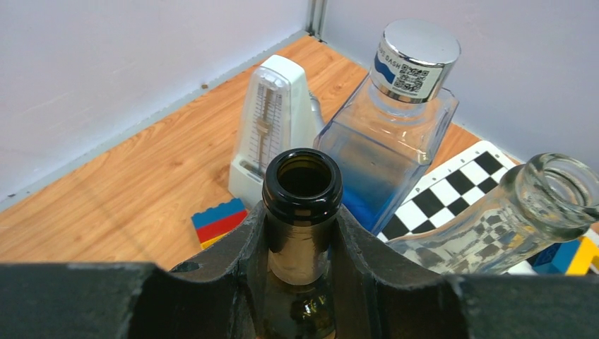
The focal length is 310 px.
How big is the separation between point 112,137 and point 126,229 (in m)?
0.17

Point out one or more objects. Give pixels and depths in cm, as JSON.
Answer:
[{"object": "white metronome", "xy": [271, 127], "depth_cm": 31.0}, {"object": "wine bottle", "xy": [301, 176], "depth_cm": 11.6}]

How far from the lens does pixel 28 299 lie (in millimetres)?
31

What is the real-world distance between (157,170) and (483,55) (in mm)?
558

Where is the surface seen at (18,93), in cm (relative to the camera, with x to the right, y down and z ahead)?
(-32.6, -8.9, 34.4)

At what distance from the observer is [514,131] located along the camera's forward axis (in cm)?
55.7

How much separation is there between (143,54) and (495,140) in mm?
632

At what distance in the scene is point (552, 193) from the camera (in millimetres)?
104

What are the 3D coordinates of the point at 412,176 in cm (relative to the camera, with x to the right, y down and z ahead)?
(5.3, 0.2, 14.9)

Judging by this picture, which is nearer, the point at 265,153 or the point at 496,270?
the point at 496,270

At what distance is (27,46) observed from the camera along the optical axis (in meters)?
0.33

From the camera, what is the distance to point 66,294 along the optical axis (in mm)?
32

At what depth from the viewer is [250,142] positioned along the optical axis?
348 millimetres

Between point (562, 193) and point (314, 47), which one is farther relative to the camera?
point (314, 47)

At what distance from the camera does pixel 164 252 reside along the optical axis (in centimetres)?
37.1

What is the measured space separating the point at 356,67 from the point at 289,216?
56.8 cm

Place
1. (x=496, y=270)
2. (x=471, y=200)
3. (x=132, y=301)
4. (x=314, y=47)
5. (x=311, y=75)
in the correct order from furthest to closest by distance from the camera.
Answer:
(x=314, y=47), (x=311, y=75), (x=471, y=200), (x=496, y=270), (x=132, y=301)

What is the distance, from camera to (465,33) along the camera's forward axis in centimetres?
51.4
